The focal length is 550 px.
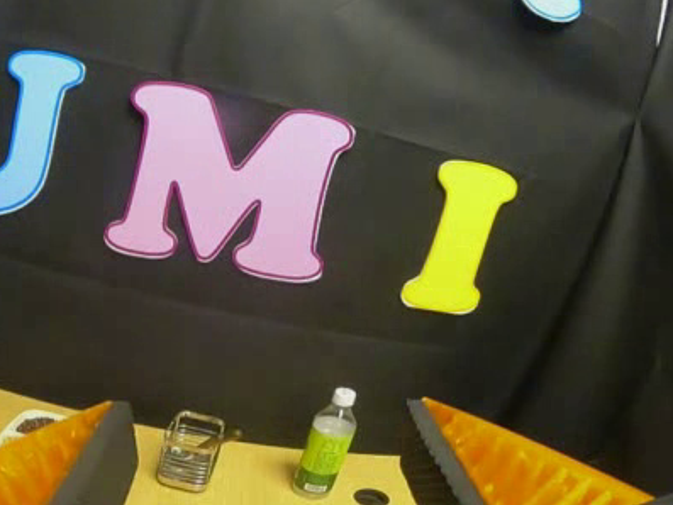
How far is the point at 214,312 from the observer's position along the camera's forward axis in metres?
0.860

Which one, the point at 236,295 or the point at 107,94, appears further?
the point at 236,295

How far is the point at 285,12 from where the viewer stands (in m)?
0.778

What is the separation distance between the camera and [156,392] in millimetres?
875

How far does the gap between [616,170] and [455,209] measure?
1.159 ft

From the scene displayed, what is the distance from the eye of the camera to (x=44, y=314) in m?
0.812

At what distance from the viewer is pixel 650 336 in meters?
0.898

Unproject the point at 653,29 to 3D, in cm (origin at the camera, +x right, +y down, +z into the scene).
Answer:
(66.4, -48.9, 91.4)

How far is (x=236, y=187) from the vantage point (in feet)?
2.689

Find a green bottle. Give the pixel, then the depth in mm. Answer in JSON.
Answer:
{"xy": [328, 443], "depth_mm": 700}

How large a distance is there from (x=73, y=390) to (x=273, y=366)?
0.347m

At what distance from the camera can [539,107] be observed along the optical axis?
2.930ft

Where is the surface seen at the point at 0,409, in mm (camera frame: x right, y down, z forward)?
(-511, 301, 727)

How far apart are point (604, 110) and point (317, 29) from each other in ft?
1.827

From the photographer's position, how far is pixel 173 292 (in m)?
0.841

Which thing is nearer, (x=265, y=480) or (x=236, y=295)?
(x=265, y=480)

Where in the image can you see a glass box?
(190, 449)

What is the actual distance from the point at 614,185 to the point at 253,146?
67.3cm

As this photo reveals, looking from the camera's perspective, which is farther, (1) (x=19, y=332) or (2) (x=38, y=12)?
(1) (x=19, y=332)
